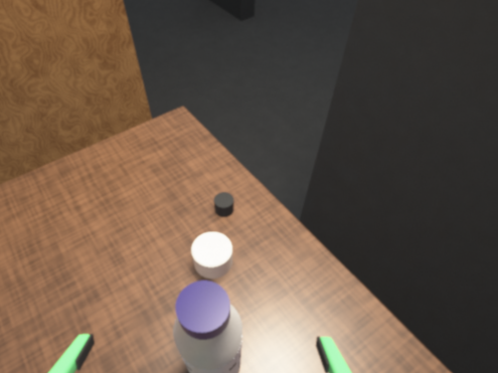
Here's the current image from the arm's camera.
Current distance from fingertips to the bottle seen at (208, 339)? 4.4 cm from the fingertips.
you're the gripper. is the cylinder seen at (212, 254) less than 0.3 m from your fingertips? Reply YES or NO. YES
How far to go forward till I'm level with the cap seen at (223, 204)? 23.6 cm along the approach axis.
